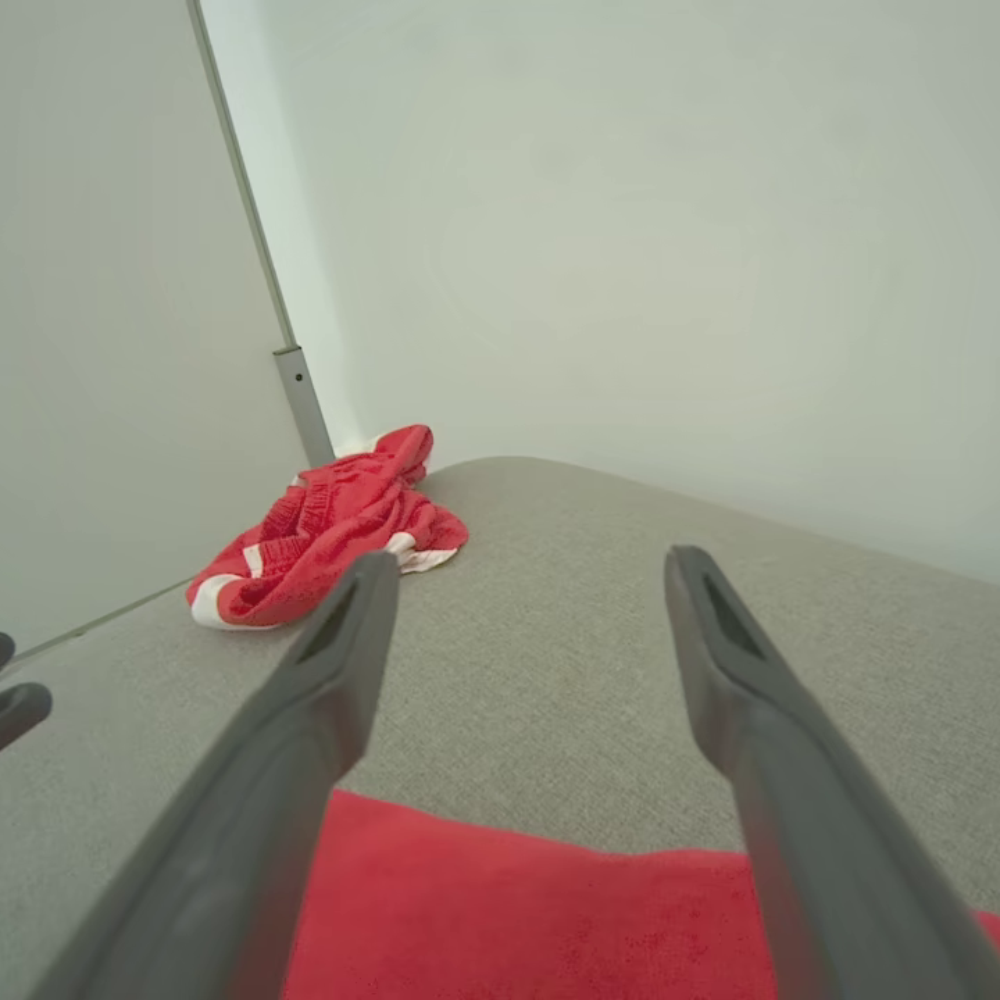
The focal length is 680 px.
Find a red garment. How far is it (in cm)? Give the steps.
Location: (349, 511)
Endpoints: (192, 582), (422, 496)
Span in pixels = sqrt((422 - 192)**2 + (582 - 496)**2) = 246 px
True span ~ 16.1 cm
Distance from the camera = focal length * true span / span in pixels = 680 * 16.1 / 246 = 44.5 cm
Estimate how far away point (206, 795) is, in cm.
6.8
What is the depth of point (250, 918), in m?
0.061
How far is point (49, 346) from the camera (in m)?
0.852
